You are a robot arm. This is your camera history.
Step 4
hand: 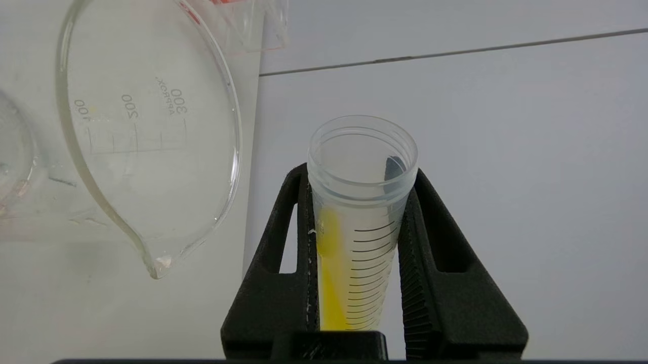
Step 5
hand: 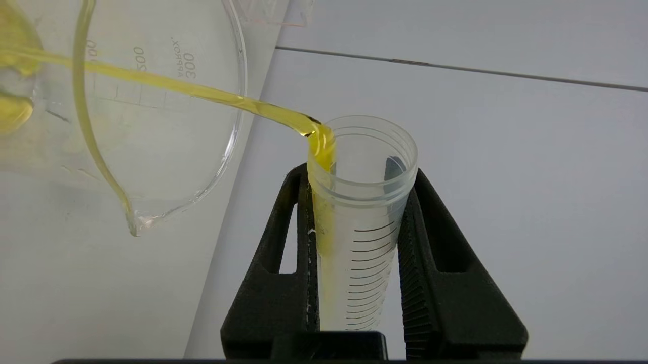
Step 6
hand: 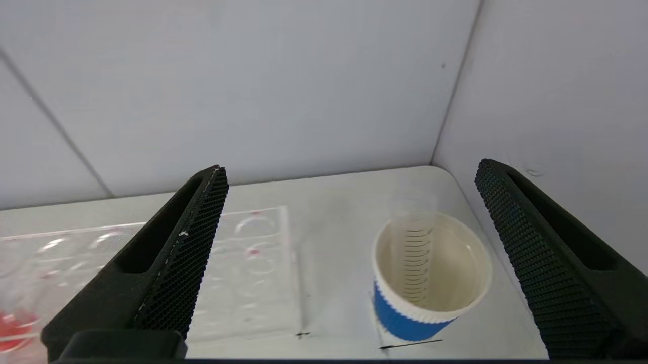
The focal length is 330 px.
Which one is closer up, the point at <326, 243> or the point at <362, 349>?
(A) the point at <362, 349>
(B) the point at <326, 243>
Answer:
(A)
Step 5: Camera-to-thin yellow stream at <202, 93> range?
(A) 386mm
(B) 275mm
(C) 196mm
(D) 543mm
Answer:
(B)
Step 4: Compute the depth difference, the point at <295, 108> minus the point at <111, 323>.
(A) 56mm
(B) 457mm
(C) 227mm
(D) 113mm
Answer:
(C)
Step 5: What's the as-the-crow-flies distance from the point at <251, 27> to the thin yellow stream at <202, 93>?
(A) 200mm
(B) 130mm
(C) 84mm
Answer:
(B)
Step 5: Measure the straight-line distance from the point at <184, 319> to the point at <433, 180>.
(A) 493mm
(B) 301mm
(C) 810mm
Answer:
(B)
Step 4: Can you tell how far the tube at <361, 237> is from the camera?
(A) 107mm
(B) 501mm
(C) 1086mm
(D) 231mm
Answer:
(A)
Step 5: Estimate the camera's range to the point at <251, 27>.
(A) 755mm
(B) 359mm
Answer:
(B)
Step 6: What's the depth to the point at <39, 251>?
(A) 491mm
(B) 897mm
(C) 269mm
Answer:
(C)
